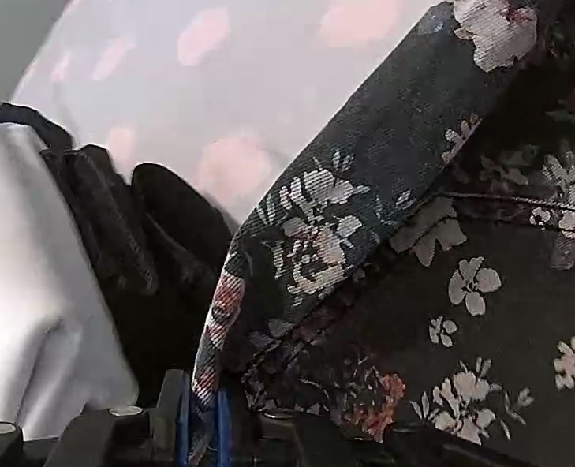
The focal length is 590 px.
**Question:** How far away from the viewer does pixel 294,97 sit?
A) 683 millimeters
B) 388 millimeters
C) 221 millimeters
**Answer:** B) 388 millimeters

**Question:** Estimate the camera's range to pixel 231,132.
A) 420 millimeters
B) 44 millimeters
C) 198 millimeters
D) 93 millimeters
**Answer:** A) 420 millimeters

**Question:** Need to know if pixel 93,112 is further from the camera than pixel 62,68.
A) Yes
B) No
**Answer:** B) No

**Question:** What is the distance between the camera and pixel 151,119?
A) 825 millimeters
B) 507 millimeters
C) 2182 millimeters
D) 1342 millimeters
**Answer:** B) 507 millimeters

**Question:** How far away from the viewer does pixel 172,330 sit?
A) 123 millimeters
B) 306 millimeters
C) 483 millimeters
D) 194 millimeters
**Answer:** B) 306 millimeters

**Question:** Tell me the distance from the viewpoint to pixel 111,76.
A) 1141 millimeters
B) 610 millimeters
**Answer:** B) 610 millimeters

